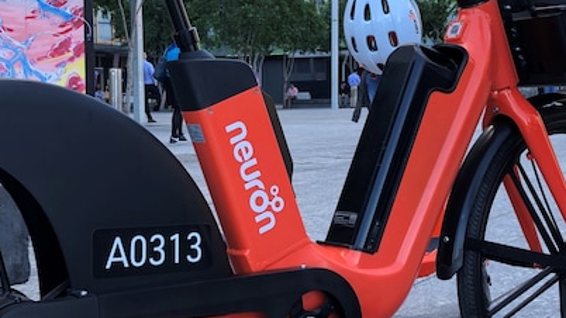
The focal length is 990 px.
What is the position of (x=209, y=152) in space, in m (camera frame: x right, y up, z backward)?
(-0.17, 0.01, -2.23)

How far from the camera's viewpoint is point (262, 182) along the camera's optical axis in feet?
7.57

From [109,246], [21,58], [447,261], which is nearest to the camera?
[109,246]

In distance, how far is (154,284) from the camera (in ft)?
6.64

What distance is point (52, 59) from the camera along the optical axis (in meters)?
6.81

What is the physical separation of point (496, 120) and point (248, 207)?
3.02 feet

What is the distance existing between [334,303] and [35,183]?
2.70 ft

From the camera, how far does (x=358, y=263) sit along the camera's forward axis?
2483 mm

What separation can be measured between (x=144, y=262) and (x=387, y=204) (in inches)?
32.5

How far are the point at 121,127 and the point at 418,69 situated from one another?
0.98 m

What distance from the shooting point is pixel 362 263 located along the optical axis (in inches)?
98.2

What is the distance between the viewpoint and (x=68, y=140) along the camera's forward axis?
1918 mm

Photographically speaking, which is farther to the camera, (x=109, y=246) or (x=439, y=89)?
(x=439, y=89)

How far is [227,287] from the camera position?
84.2 inches

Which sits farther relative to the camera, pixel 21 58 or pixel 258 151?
pixel 21 58

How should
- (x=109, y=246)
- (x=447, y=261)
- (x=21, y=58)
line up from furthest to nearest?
1. (x=21, y=58)
2. (x=447, y=261)
3. (x=109, y=246)

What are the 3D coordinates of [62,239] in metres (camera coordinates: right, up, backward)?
(-0.43, -0.16, -1.92)

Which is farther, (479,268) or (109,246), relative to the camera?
(479,268)

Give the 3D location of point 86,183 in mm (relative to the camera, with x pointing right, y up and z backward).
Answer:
(-386, -49, -1939)

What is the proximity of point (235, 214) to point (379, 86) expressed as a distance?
0.74 meters

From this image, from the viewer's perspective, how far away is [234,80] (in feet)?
7.41

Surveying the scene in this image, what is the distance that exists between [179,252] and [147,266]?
0.09 meters

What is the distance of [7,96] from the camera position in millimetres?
1862
